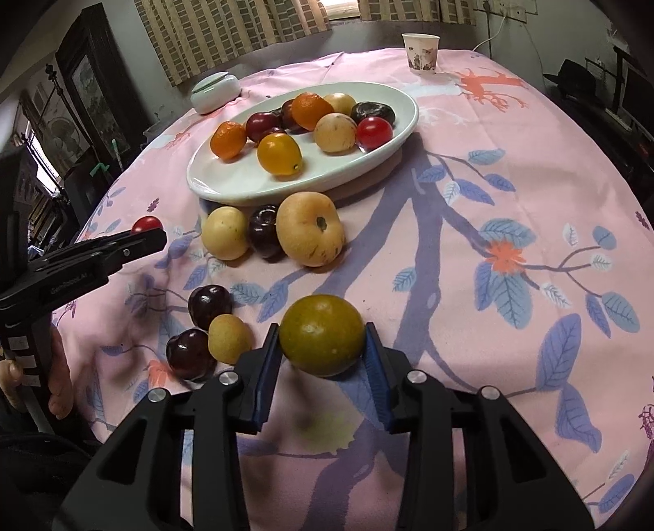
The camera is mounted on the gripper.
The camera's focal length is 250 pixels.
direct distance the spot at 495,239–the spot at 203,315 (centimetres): 19
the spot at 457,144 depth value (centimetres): 20
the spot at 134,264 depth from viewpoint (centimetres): 22
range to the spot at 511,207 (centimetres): 15
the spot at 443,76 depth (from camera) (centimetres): 32
